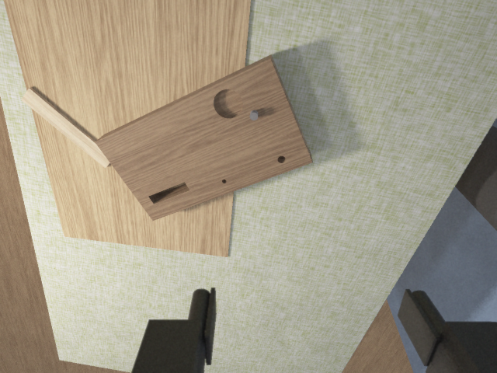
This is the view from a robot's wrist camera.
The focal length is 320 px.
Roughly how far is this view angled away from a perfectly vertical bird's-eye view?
31 degrees
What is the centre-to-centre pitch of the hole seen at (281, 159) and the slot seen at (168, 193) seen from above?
13.2 cm
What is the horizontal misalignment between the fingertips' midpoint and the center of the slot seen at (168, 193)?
15.4 cm
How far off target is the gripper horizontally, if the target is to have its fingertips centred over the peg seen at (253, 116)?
3.7 cm
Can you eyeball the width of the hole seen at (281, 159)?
0.8 cm
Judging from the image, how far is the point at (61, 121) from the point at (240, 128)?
19.6 cm
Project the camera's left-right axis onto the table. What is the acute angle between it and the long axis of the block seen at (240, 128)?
25 degrees
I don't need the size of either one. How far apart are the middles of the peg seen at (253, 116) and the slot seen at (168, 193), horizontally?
13.4 cm
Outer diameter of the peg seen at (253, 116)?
0.8 cm
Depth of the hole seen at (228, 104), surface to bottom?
0.5 cm
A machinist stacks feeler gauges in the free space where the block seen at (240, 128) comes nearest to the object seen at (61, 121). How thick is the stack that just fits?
0.6 cm
